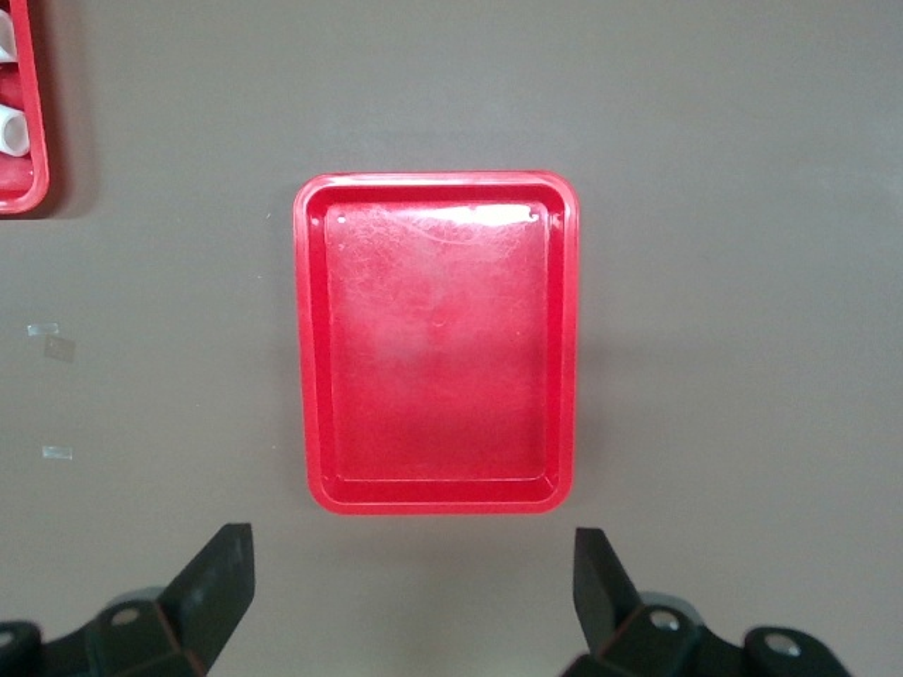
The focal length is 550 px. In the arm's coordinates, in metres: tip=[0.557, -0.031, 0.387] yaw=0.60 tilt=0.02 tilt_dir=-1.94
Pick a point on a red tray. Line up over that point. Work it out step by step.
Red tray: pixel (433, 339)
Where the gripper would land: (446, 351)
Offset right in the image ≈ -0.012 m
Offset up in the image ≈ 0.012 m
Image right, in the arm's axes = (cos(yaw), sin(yaw)) = (cos(0.60), sin(0.60)) = (0.825, 0.565)
Image up, in the arm's axes = (-sin(yaw), cos(yaw)) = (-0.565, 0.825)
Move = offset right · image right + offset up · image up = -0.012 · (0.825, 0.565) + 0.012 · (-0.565, 0.825) = (-0.017, 0.003) m
Goal = tip + move = (0.557, -0.031) + (-0.017, 0.003) = (0.540, -0.028) m
Length of the move = √((-0.017)² + 0.003²) = 0.017 m
Lined up to begin with (within 0.02 m)? 0.017 < 0.02, so yes
